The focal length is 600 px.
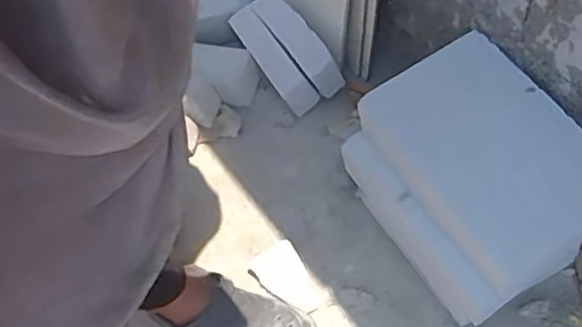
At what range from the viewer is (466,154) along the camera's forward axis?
2.423ft

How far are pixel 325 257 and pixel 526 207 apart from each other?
1.092 feet

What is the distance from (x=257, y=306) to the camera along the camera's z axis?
83.8cm

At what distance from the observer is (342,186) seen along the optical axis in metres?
0.95

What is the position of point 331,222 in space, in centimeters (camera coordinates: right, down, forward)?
(6.7, 9.3, 93.6)

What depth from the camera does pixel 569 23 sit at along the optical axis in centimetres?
62.8

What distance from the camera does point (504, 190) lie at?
70.5 cm

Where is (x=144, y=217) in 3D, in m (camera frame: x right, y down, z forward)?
(-0.063, 0.024, 0.279)

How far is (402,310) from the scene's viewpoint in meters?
0.85

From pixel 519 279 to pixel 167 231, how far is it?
52.4 cm

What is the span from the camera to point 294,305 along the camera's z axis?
87.4 cm

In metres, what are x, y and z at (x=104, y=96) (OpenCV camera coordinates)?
(-0.052, -0.019, 0.186)

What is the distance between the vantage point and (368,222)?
922mm

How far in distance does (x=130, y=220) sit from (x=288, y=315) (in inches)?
23.25

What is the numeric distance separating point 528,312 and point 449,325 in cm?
11.2

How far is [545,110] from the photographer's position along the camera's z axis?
0.72 meters

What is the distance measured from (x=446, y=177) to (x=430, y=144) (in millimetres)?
49
